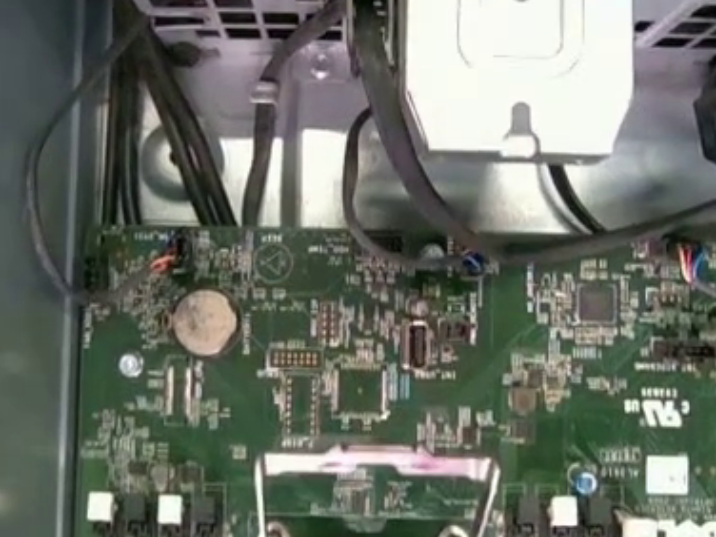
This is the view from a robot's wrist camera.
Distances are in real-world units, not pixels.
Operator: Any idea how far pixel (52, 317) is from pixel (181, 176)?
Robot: about 6.3 cm
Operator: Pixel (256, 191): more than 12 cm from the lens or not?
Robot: yes
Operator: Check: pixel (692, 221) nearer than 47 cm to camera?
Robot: yes
